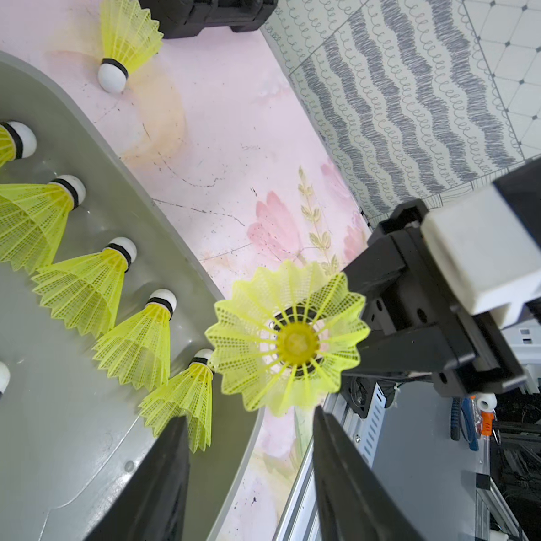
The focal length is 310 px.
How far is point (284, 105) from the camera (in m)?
0.545
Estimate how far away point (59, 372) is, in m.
0.236
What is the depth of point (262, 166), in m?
0.464
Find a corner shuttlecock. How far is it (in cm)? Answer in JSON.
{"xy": [284, 338], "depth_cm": 14.5}
